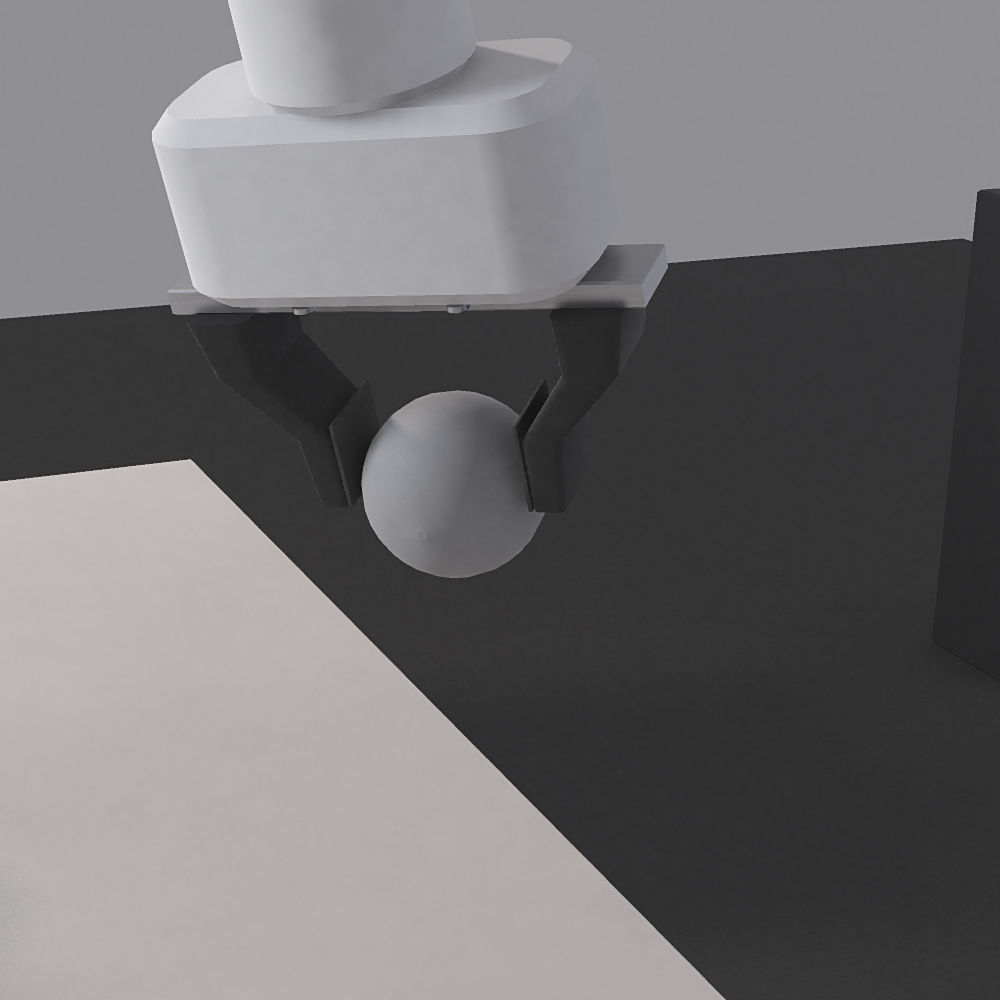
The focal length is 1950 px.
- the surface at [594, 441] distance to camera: 414 cm.
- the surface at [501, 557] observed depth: 42 cm.
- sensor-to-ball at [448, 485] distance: 41 cm.
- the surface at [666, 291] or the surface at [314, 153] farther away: The surface at [666, 291].
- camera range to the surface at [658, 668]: 303 cm.
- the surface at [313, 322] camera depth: 506 cm.
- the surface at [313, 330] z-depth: 499 cm.
